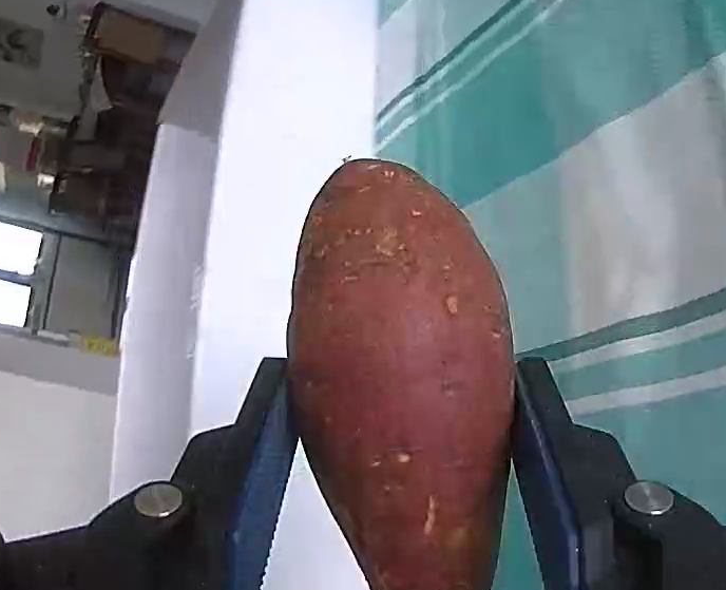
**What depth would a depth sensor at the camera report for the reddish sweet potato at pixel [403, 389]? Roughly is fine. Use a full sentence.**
In this image, the depth of the reddish sweet potato at pixel [403, 389] is roughly 96 mm.

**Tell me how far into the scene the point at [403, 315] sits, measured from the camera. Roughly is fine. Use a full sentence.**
From where the picture was taken, the point at [403, 315] is about 100 mm away.

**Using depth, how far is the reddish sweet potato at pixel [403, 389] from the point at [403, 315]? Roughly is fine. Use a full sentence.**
Between the reddish sweet potato at pixel [403, 389] and the point at [403, 315], the distance is 12 mm.

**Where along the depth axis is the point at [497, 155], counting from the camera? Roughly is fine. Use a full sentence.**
The estimated depth of the point at [497, 155] from the camera is 290 mm.

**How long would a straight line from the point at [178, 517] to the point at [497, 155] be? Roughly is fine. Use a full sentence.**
The estimated distance from the point at [497, 155] to the point at [178, 517] is 247 mm.

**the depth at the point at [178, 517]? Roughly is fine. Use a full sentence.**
The z-distance from the camera to the point at [178, 517] is 76 mm.

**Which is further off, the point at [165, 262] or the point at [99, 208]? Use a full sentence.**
Of the point at [165, 262] and the point at [99, 208], the more remote from the camera is the point at [99, 208].

